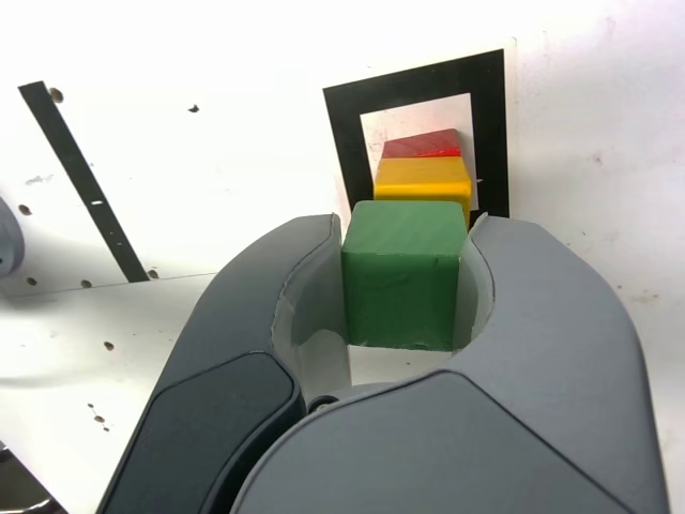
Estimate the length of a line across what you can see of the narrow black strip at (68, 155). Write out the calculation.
True size ≈ 14.9 cm
Edge pixels: (30, 84), (137, 281)
Size in the image = √((137 - 30)² + (281 - 84)²) = 224 px
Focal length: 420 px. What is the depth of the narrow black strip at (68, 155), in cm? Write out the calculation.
Distance from the camera = focal length × true size / size in the image = 420 × 14.9 / 224 = 27.9 cm
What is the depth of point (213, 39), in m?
0.231
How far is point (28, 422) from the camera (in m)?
0.460
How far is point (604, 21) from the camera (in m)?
0.202
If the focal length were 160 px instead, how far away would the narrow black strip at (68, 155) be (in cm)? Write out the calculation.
Distance from the camera = focal length × true size / size in the image = 160 × 14.9 / 224 = 10.6 cm
